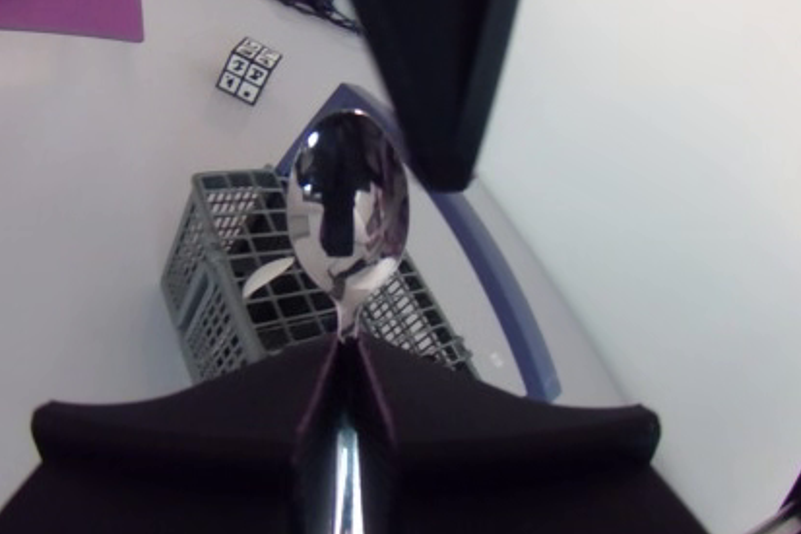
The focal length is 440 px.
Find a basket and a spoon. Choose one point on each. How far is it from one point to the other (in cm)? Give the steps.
Basket: at (229, 193), depth ≈ 27.9 cm
Spoon: at (346, 200), depth ≈ 9.5 cm
Gap in the image plane ≈ 8.0 cm
Depth gap = 27.9 - 9.5 = 18.4 cm
Straight-line distance = √(gap in the image plane² + depth gap²) = √(8.0² + 18.4²) = 20.1 cm
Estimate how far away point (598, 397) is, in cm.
56.3
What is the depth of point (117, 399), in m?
0.257
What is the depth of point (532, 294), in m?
0.643
